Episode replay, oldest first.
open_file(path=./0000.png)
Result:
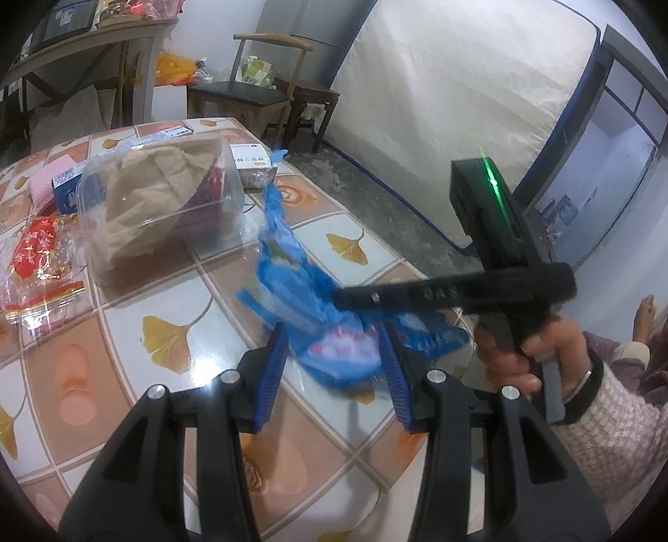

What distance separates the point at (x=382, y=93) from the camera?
134.0 cm
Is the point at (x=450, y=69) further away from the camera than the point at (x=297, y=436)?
Yes
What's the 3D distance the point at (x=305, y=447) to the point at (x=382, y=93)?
174.5 cm
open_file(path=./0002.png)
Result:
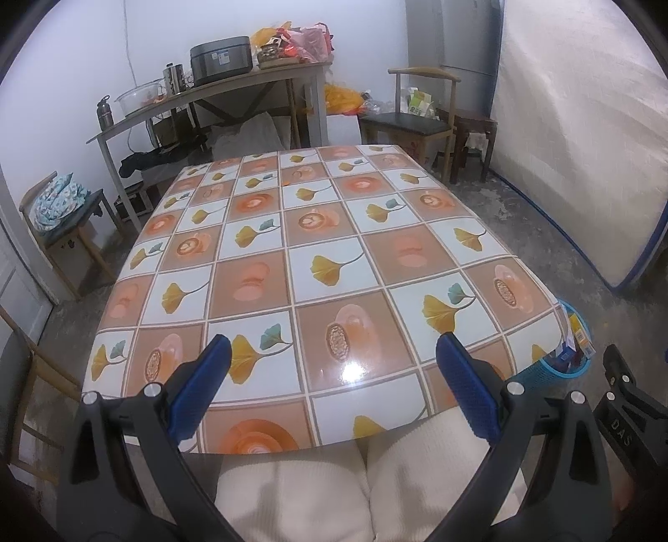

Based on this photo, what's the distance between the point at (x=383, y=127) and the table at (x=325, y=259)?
108.2 cm
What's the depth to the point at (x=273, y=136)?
141.3 cm
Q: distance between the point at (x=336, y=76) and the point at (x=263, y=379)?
237.0 cm
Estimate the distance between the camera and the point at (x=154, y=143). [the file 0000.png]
14.6 cm
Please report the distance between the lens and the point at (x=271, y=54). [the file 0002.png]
81.7 cm
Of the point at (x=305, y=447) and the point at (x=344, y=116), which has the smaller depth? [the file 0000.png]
The point at (x=305, y=447)
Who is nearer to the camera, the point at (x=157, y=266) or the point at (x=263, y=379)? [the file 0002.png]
The point at (x=263, y=379)
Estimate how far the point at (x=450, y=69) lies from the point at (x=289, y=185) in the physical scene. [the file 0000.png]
142.2 cm
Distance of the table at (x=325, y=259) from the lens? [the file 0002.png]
31.5 cm
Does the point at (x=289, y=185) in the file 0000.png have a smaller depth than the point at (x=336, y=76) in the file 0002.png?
Yes
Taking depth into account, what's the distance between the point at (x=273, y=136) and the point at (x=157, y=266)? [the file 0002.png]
136.0 cm
